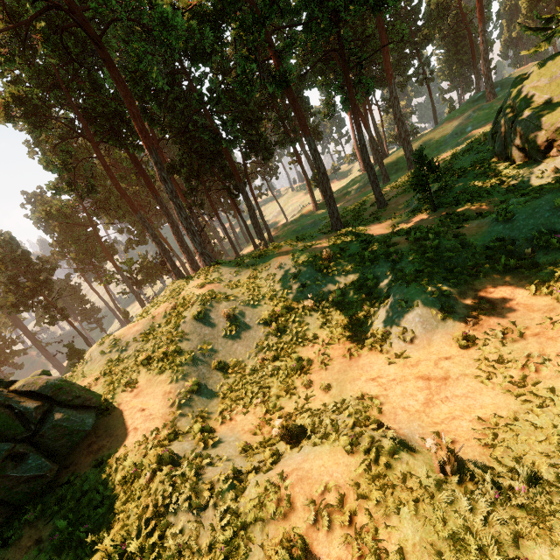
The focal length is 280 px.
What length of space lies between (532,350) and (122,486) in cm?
1148

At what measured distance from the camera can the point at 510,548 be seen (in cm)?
375

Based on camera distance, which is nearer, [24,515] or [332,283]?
[24,515]

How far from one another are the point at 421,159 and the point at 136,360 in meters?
17.9

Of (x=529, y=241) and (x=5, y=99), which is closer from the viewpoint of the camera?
(x=529, y=241)

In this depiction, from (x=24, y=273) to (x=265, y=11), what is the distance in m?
50.7

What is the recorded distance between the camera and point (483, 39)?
3578 centimetres

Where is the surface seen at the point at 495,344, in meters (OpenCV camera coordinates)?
(5.77, 1.72, 7.48)

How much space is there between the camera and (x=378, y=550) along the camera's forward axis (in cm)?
443

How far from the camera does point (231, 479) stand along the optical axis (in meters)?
6.43

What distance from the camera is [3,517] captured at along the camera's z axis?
8000 mm

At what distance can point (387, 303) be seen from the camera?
10.7 m

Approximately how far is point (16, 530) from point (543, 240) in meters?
18.0

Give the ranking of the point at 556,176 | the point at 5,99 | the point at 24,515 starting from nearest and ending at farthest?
the point at 24,515 → the point at 556,176 → the point at 5,99

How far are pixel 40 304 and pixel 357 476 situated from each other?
5707 centimetres

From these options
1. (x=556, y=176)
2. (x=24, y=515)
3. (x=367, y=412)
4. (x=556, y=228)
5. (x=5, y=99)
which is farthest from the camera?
(x=5, y=99)

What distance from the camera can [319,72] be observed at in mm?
37875

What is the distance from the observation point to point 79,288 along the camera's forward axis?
6831 cm

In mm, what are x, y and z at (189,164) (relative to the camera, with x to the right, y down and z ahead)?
(-13119, -16669, 40562)

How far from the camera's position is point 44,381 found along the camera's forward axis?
952 centimetres

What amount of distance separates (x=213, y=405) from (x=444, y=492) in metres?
8.21

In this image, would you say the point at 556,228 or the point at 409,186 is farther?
the point at 409,186

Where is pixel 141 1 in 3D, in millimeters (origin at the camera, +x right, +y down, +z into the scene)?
(-6915, -13895, 13961)
